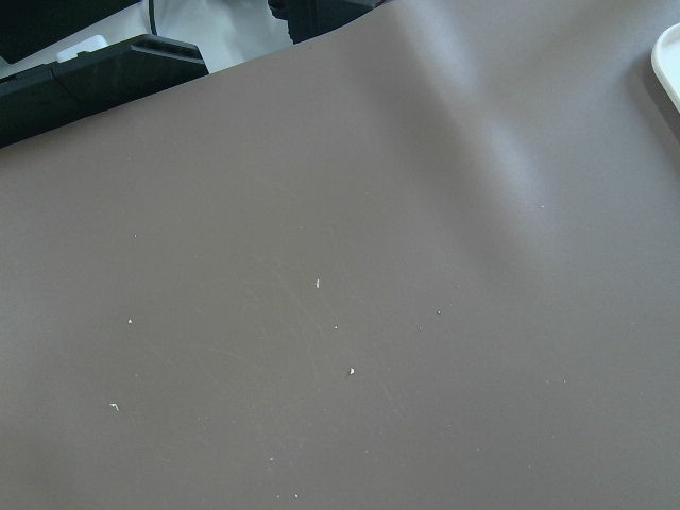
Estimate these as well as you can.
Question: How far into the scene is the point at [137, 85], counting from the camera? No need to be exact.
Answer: around 41 centimetres

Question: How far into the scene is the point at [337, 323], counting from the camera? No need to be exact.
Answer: around 38 centimetres

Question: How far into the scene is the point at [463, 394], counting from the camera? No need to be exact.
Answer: around 37 centimetres

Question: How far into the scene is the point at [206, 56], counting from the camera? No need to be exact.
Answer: around 54 centimetres

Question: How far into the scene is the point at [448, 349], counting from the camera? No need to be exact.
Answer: around 38 centimetres

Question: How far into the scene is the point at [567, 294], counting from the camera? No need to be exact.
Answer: around 39 centimetres

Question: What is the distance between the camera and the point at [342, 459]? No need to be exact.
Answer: around 36 centimetres

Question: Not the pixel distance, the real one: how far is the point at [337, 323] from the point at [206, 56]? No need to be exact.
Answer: around 34 centimetres

